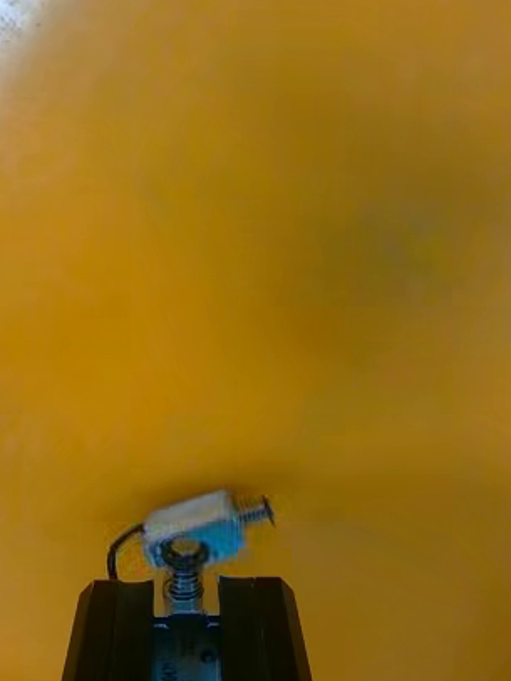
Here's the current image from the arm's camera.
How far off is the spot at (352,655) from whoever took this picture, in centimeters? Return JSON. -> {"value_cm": 17.6}
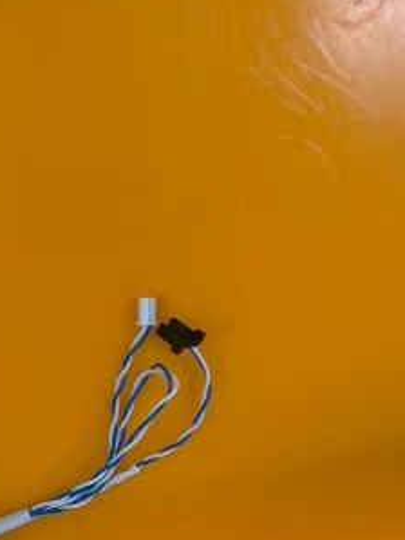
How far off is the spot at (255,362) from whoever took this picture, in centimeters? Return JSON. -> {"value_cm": 22.0}
